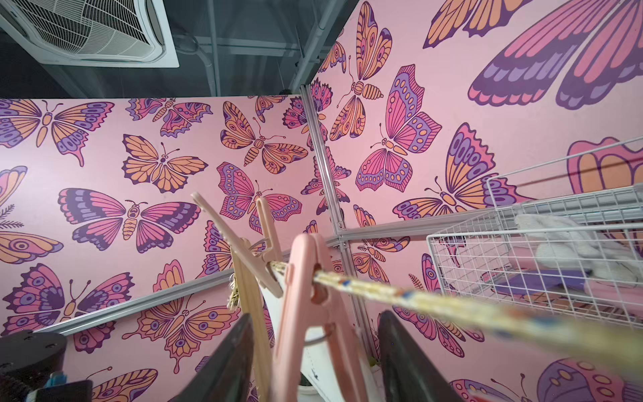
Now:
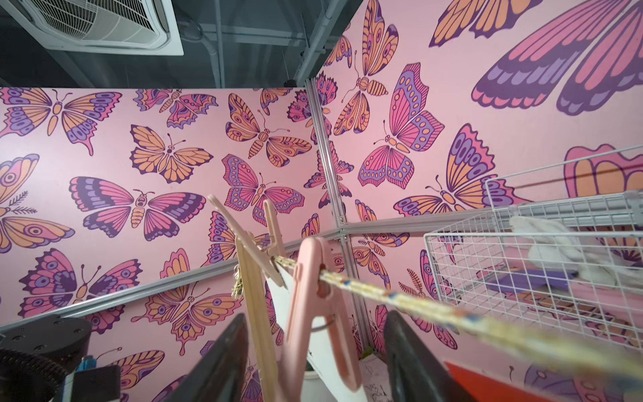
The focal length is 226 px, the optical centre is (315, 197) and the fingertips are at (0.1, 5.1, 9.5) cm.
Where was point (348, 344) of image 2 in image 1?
[350, 357]
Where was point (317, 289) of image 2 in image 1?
[312, 294]
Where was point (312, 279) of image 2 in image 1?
[305, 280]
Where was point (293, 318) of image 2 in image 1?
[284, 326]
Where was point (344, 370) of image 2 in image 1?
[346, 385]
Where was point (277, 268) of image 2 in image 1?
[273, 276]
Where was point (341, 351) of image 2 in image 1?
[342, 365]
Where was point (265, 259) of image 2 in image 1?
[259, 265]
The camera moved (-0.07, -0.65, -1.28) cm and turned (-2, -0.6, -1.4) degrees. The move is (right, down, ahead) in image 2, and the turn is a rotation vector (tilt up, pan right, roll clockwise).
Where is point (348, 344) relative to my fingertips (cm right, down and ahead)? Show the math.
In image 1: (350, 357)
Lens distortion: small
Corrected for the turn = (350, 357) rotated by (2, 0.6, 1.4) degrees = (348, 346)
Parallax in y = 346 - 344 = 2 px, too small to triangulate
Depth ≈ 8.8 cm
Right of the camera ≈ 1.3 cm
Down from the camera ≈ 5.4 cm
Offset = (right, down, depth) - fingertips = (1.3, 5.4, 8.8) - (0.1, 5.1, 9.5) = (1.2, 0.3, -0.7) cm
Between the fingers? yes
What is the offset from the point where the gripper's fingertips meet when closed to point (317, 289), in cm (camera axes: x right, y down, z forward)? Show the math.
In image 1: (312, 294)
Lens distortion: small
Corrected for the turn = (312, 294) rotated by (2, 0.6, 1.4) degrees = (312, 285)
Parallax in x = 312 - 317 = -5 px, too small to triangulate
Depth ≈ 8.7 cm
Right of the camera ≈ 0.1 cm
Down from the camera ≈ 3.3 cm
Offset = (right, down, depth) - fingertips = (0.1, 3.3, 8.7) - (0.1, 5.1, 9.5) = (0.0, -1.8, -0.8) cm
Between the fingers? no
